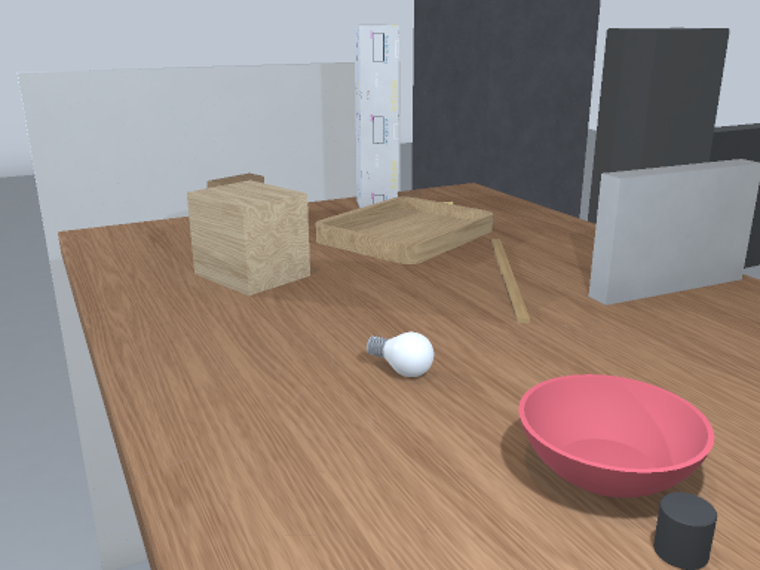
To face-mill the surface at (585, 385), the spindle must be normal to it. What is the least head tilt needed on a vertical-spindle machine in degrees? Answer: 69 degrees.
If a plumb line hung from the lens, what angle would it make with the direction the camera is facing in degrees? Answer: 70 degrees.
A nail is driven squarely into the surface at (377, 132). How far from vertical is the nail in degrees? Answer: 90 degrees.
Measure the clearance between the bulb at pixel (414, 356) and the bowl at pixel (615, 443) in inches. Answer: 3.5 inches.
